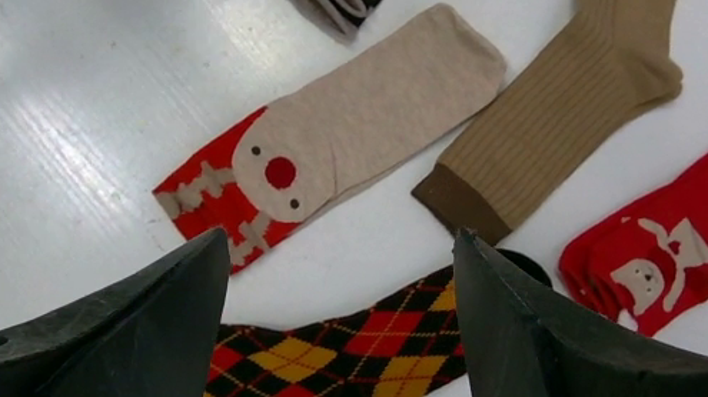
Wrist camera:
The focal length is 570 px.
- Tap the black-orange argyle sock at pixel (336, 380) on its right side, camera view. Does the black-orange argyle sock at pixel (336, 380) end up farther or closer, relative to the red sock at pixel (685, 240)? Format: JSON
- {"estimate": "farther"}
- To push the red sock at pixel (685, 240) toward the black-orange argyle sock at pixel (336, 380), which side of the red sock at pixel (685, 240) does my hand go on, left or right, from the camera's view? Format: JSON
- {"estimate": "right"}
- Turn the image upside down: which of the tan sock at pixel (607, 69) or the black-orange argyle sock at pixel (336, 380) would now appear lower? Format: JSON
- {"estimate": "the tan sock"}
